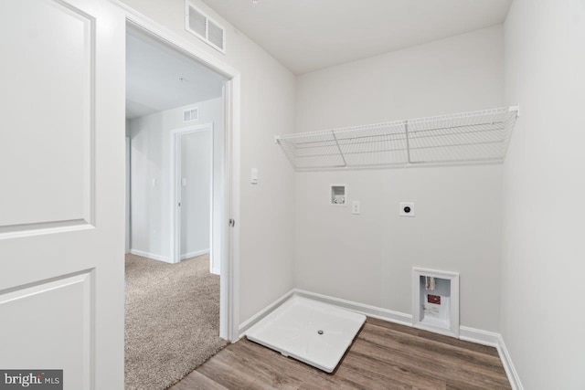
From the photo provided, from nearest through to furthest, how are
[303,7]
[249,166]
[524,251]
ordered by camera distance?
[524,251], [303,7], [249,166]

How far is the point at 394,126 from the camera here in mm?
2275

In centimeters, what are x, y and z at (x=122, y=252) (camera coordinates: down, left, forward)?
(28, 82, 126)

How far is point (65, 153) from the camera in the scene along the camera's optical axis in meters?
1.07

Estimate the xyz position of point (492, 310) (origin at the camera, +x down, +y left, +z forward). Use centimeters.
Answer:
(87, -151, 197)

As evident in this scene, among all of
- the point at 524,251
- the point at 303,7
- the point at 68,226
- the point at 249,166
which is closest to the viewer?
the point at 68,226

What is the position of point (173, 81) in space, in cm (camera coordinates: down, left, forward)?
(-132, 139, 304)

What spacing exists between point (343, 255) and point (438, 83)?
67.8 inches

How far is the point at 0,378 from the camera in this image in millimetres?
909

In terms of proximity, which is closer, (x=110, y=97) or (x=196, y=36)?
(x=110, y=97)

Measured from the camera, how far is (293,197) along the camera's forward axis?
281 cm

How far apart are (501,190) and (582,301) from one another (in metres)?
1.26

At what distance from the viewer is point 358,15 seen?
186cm

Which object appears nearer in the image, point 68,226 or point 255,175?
point 68,226

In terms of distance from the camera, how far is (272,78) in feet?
8.08

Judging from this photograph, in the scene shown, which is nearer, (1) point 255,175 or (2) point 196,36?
(2) point 196,36

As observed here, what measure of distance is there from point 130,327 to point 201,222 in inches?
99.8

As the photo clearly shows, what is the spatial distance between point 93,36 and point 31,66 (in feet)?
0.94

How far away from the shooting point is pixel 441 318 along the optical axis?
2191 mm

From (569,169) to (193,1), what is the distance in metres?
2.15

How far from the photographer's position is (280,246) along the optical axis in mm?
2596

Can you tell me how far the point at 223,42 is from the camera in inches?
74.7

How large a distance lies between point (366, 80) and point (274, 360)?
2456 millimetres
